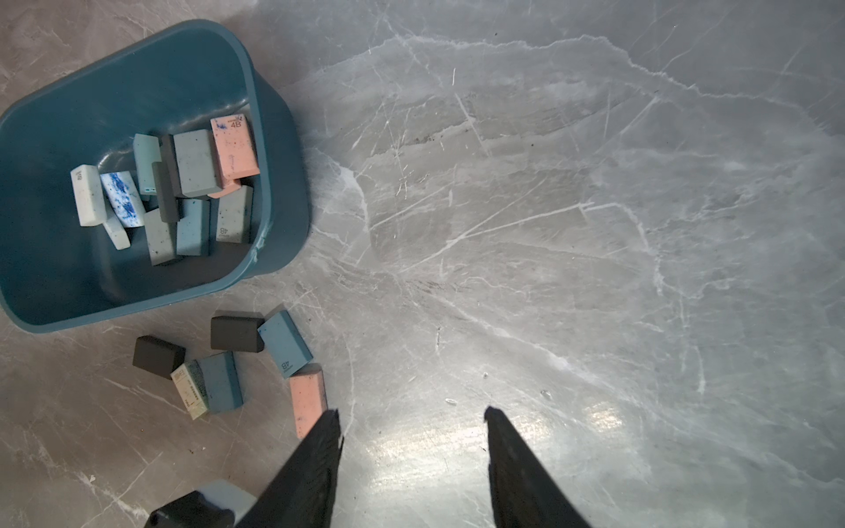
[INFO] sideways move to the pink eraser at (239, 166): 13.4 cm left
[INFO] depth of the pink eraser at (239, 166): 22.5 cm
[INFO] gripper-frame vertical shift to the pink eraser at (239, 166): 4.6 cm up
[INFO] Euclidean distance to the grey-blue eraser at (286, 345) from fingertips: 17.1 cm
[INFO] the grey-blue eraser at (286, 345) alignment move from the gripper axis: 10.1 cm left, then 7.4 cm down
